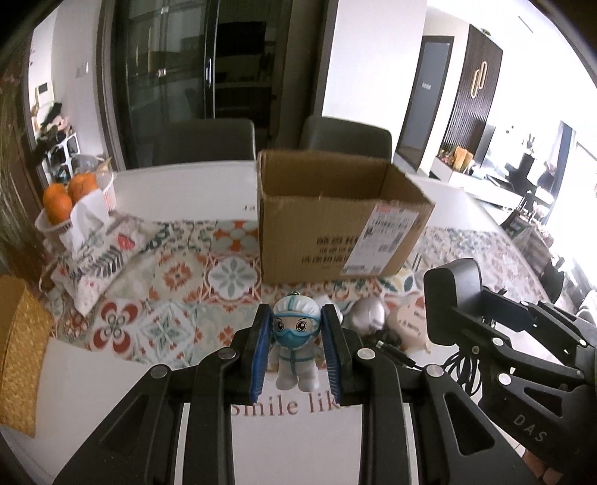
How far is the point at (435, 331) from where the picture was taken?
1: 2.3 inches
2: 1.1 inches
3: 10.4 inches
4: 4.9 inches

4: 4.9 inches

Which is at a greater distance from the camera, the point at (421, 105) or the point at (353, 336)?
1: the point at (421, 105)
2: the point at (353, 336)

1: the point at (421, 105)

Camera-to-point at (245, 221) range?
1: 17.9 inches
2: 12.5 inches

1: 17.9 inches

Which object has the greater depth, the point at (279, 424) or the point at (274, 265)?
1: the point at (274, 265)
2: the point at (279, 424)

1: the point at (274, 265)

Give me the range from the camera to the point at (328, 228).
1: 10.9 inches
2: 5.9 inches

1: 10.9 inches

